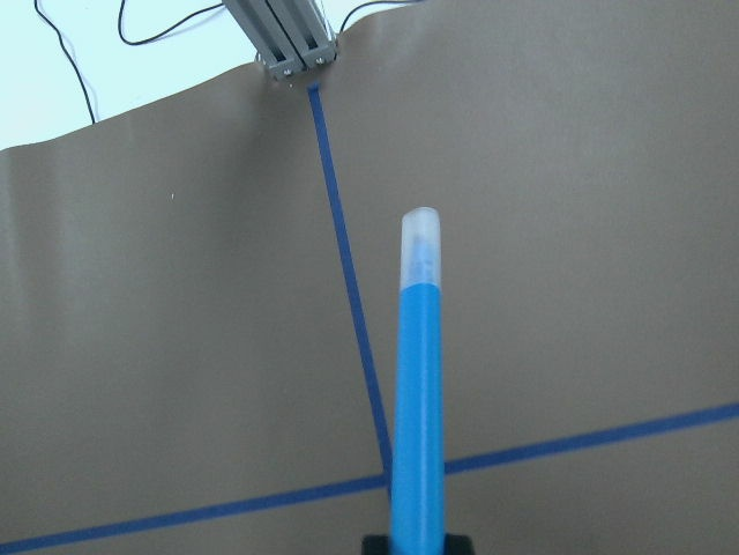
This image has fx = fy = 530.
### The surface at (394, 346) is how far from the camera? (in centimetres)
Roughly 44.7 cm.

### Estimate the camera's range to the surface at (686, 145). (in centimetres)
Roughly 42.4 cm.

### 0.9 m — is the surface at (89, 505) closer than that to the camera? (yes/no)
Yes.

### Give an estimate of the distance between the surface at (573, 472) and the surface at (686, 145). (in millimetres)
Roughly 272 mm.

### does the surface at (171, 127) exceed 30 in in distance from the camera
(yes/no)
No.

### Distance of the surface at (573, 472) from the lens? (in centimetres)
Roughly 39.7 cm.

